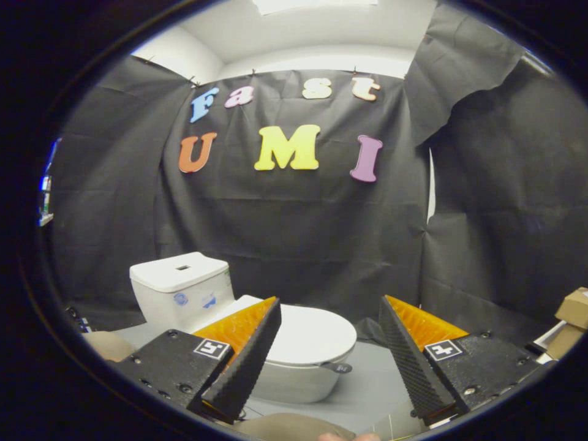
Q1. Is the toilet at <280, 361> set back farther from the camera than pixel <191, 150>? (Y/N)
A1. N

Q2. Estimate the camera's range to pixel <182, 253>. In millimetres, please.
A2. about 1384 millimetres

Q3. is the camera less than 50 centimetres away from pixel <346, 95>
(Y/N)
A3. N

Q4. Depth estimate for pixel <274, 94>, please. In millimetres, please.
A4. about 1201 millimetres

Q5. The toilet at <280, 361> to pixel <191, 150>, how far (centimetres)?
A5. about 163.4 centimetres

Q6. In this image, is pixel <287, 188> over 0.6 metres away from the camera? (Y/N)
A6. Y

